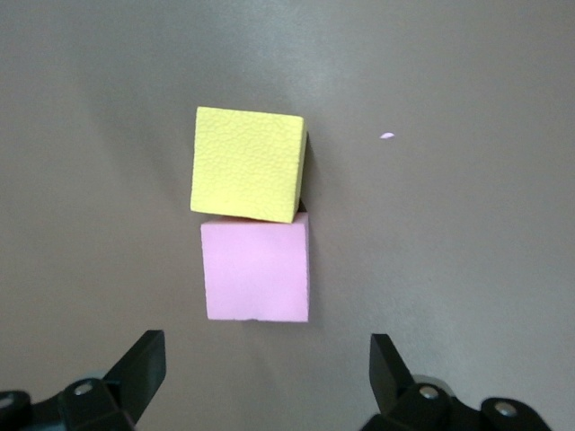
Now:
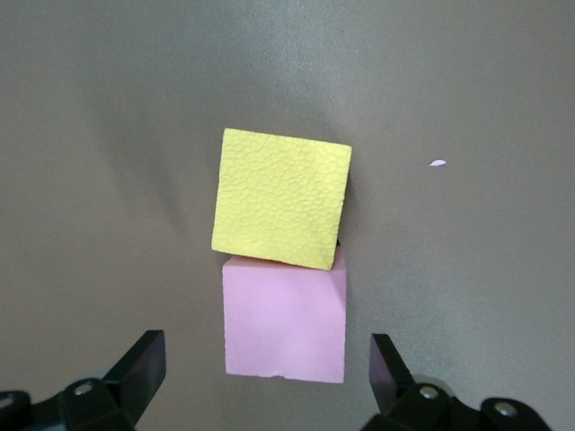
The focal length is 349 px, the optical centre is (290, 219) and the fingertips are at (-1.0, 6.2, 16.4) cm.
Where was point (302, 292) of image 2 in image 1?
[269, 243]
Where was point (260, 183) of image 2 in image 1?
[228, 152]
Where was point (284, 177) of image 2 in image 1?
[248, 145]
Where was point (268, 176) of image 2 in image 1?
[235, 145]
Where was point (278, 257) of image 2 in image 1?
[246, 213]
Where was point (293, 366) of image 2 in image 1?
[264, 309]
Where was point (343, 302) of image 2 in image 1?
[304, 250]
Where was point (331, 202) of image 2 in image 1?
[288, 165]
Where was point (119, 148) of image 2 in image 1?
[109, 134]
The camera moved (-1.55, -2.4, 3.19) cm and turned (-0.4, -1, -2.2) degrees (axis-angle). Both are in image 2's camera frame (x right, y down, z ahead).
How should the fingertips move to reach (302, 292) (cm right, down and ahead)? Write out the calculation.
Match in image 1: (269, 243)
Lens distortion: small
With the camera's turn undone = (269, 243) rotated by (0.4, 1, 2.2) degrees = (274, 240)
Parallax in y = 240 - 292 = -52 px
Pixels from centre = 240 - 219 = 21 px
Depth = (focal length · move down - pixels from centre · move ahead) / parallax = (349 · (-2.4) - 21 · 3.19) / (-52) = (-837.6 - 66.99) / (-52) = -904.59 / (-52) = 17.4 cm
Right of the camera = (x - centre x) · depth / focal length = (302 - 290) · 17.4 / 349 = 0.6 cm
Down from the camera = (y - centre y) · depth / focal length = (292 - 219) · 17.4 / 349 = 3.6 cm
Offset = (right, down, depth) - fingertips = (0.6, 3.6, 17.4) - (-1.0, 6.2, 16.4) = (1.6, -2.6, 1.0) cm
If I closed now, would that point be between the fingertips? no
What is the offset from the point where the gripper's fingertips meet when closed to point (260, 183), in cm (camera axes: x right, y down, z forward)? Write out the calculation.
Match in image 1: (228, 152)
Lens distortion: small
With the camera's turn undone = (228, 152) rotated by (0.4, 1, 2.2) degrees = (237, 147)
Parallax in y = 147 - 183 = -36 px
Pixels from centre = 147 - 219 = -72 px
Depth = (focal length · move down - pixels from centre · move ahead) / parallax = (349 · (-2.4) - (-72) · 3.19) / (-36) = (-837.6 - (-229.68)) / (-36) = -607.92 / (-36) = 16.9 cm
Right of the camera = (x - centre x) · depth / focal length = (260 - 290) · 16.9 / 349 = -1.5 cm
Down from the camera = (y - centre y) · depth / focal length = (183 - 219) · 16.9 / 349 = -1.7 cm
Offset = (right, down, depth) - fingertips = (-1.5, -1.7, 16.9) - (-1.0, 6.2, 16.4) = (-0.5, -7.9, 0.5) cm
If I closed now, would that point be between the fingertips? no
